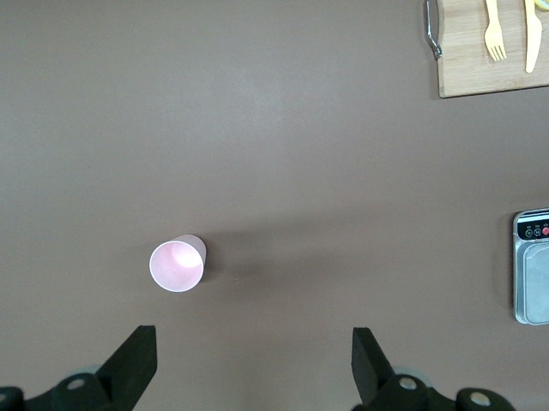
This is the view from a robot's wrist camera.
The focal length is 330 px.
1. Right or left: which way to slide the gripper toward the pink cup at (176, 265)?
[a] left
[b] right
a
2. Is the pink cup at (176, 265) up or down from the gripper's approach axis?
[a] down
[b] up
a
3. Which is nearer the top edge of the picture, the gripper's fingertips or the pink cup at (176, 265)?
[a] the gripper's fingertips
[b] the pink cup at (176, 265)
b
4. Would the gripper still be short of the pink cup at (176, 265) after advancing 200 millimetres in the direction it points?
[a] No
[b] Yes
b
